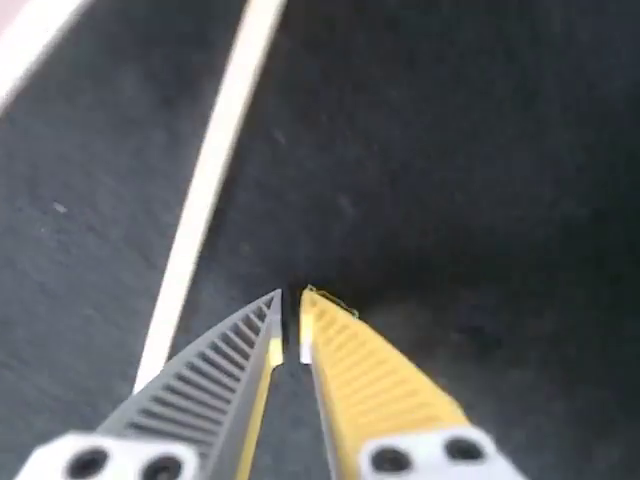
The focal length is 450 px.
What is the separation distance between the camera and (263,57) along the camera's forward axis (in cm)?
10.8

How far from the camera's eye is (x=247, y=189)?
4.60 inches

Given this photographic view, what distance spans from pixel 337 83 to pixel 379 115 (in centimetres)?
1.2

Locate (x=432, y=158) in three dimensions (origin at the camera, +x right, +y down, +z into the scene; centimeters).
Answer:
(3.0, -1.8, 10.9)

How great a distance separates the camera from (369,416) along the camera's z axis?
0.282 feet

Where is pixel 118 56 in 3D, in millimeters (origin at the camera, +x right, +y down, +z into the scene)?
(-47, -44, 112)

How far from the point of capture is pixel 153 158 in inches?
4.64

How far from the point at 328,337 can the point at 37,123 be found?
0.093m

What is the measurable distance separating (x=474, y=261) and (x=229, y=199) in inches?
2.55

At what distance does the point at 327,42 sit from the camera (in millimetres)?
105

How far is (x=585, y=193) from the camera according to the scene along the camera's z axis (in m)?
0.108

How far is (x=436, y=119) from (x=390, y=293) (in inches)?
1.79

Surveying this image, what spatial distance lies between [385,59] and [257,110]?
0.106 feet

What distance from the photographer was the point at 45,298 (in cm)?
13.3

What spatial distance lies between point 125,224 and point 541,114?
0.108 m

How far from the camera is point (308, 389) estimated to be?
0.130 m

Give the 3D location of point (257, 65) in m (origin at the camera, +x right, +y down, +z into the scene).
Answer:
(-0.012, -0.040, 0.109)

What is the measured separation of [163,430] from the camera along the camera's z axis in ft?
0.263
